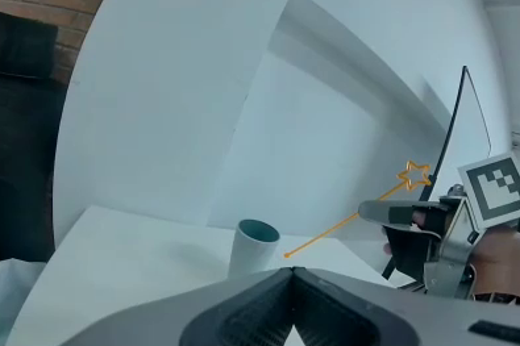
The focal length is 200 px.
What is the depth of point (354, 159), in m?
0.923
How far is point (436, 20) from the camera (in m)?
0.765
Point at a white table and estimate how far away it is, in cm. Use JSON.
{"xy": [116, 249], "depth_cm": 27.9}
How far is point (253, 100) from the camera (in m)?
0.642
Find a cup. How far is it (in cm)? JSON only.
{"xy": [256, 244], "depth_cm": 30.4}
